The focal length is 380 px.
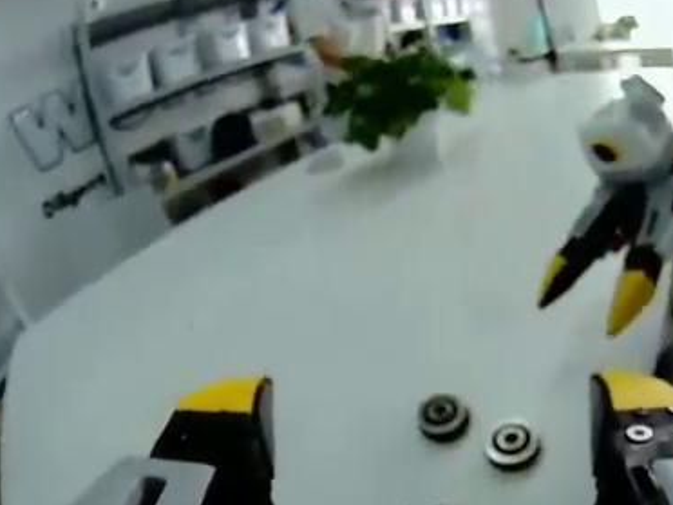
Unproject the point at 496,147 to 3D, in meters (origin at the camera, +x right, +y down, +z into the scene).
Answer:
(0.390, -0.256, 0.859)

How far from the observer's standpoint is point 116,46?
6.744ft

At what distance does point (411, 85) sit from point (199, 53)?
1.814 m

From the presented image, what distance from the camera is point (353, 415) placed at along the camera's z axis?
349 mm

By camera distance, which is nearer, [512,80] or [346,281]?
[346,281]

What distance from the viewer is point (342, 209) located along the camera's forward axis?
0.815 m

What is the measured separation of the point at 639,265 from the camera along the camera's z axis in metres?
0.205

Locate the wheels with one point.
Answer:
[445, 420]

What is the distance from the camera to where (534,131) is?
881 millimetres

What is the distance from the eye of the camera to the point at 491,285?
0.438 m

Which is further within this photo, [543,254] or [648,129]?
[543,254]

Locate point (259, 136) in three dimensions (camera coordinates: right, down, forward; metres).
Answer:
(-0.546, -0.764, 2.510)

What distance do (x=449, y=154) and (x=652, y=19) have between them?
4.679m

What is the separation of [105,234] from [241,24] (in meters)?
1.614

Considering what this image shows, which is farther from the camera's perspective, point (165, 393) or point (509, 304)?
point (165, 393)

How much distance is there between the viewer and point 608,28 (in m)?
2.714

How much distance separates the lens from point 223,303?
626 millimetres

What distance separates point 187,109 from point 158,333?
2369 mm
